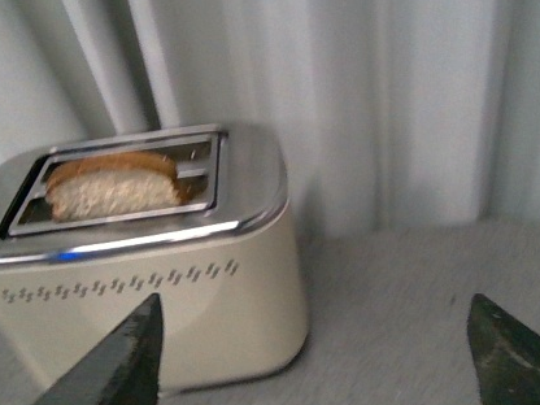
Question: how far left-right is the toaster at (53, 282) relative to the hand
Answer in cm.
Answer: left by 15.4 cm

Question: Robot self-check: advance 10 cm in gripper direction; still short of the bread? Return a boolean.
Answer: true

Question: How far left/right must the TCP travel to sit in line with the bread? Answer in cm.
Answer: left by 11.1 cm

Question: What forward distance along the gripper's axis separates the fingertips from the toaster? Answer in cm.
Answer: around 20.0 cm

